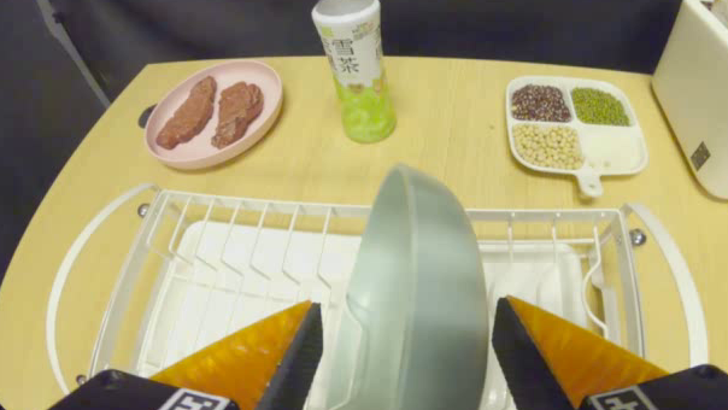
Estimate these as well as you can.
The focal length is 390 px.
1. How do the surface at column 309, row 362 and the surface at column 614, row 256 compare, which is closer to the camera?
The surface at column 309, row 362
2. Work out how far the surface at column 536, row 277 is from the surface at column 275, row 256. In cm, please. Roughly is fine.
Roughly 24 cm
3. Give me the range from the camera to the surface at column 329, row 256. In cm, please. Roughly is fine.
Roughly 36 cm
